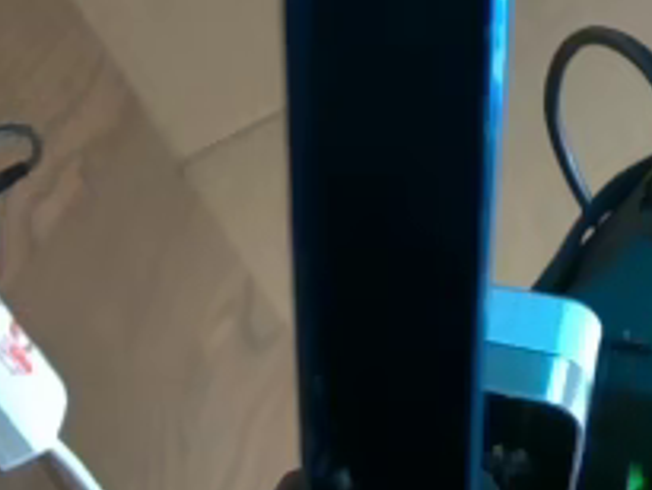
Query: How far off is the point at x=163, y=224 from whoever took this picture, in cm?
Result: 87.8 centimeters
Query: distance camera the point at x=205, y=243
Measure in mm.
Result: 940 millimeters
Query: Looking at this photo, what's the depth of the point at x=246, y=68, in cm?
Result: 92.3 centimeters
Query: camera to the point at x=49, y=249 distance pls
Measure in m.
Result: 0.698 meters
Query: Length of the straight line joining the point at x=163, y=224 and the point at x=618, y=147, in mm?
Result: 397 millimeters
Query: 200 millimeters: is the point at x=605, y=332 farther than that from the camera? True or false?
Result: True
